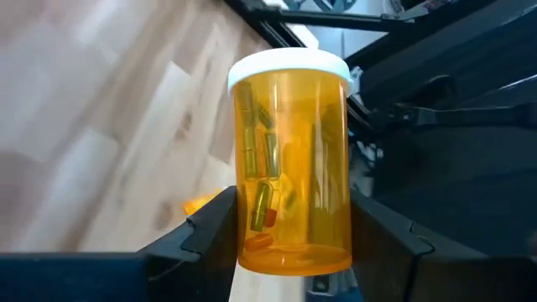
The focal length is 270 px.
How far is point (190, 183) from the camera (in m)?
0.34
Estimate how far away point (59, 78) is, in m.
0.27
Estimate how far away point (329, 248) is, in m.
0.09
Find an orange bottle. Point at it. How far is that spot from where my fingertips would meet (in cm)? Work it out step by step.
Where the fingertips would meet: pixel (295, 200), depth ≈ 11.0 cm
Orange bottle: pixel (289, 164), depth ≈ 8.7 cm
Ahead = object depth - fingertip depth = 8.7 - 11.0 = -2.3 cm
Right of the fingertips ≈ -0.4 cm
Down from the fingertips ≈ -1.6 cm
Distance = sqrt(ahead^2 + right^2 + down^2) = sqrt((-2.3)^2 + (-0.4)^2 + (-1.6)^2) = 2.8 cm
